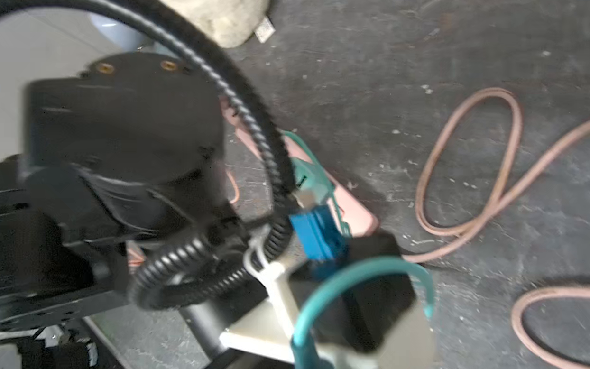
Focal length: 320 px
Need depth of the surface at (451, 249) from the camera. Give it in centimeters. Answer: 29.0
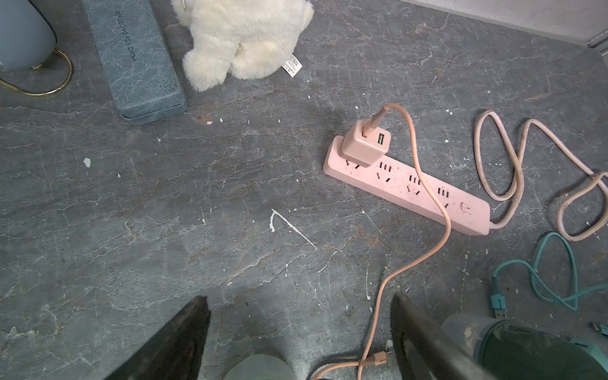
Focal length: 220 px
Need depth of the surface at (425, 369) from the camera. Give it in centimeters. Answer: 7.0
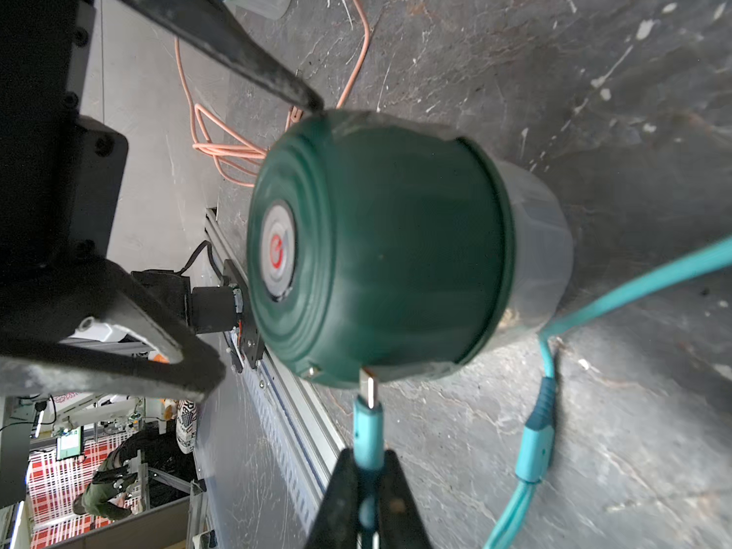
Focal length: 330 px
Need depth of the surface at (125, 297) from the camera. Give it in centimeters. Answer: 14.1
